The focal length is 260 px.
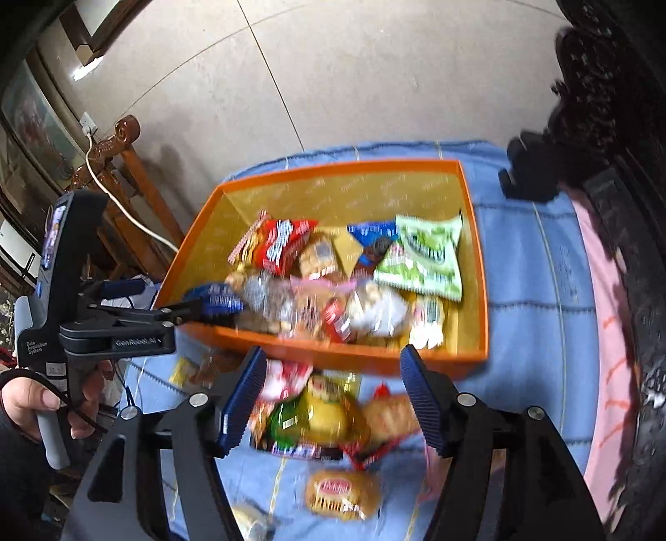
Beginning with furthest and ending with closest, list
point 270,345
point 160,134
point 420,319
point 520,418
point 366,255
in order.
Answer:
point 160,134, point 366,255, point 420,319, point 270,345, point 520,418

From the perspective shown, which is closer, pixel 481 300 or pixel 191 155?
pixel 481 300

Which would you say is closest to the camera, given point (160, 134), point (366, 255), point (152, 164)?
point (366, 255)

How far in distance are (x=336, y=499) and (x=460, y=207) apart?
1.025ft

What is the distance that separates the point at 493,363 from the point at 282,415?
0.218 metres

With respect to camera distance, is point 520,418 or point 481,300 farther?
point 481,300

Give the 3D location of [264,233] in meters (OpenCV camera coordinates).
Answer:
(-0.090, -0.063, 0.324)

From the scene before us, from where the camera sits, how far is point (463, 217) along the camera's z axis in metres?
0.234

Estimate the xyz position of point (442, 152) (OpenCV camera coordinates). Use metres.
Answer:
(0.187, -0.223, 0.374)

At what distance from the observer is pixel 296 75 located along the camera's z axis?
1.035 ft

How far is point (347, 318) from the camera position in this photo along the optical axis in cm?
24.4

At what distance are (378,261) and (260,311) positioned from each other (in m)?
0.134

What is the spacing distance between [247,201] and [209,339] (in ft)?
0.681

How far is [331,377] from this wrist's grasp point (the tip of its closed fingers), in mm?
143

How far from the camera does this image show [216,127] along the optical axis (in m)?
0.435

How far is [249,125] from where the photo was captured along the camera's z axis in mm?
424

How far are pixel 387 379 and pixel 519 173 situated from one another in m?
0.330

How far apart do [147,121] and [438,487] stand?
85.3 cm

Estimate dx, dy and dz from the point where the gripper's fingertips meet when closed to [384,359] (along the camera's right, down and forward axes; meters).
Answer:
(0.032, 0.014, 0.030)

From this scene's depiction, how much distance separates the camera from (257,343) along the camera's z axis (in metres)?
0.191

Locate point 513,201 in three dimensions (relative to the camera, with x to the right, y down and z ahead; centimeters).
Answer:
(27.4, -12.3, 30.9)

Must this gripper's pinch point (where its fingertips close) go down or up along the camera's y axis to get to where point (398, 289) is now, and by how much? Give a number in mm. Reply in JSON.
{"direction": "up", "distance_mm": 29}

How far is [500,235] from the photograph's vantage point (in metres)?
0.289

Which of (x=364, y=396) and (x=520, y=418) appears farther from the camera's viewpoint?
(x=364, y=396)

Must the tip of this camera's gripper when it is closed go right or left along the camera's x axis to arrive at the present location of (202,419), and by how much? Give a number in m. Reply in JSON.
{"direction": "left", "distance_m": 0.042}

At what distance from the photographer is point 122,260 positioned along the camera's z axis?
745mm

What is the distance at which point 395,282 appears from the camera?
0.239 m
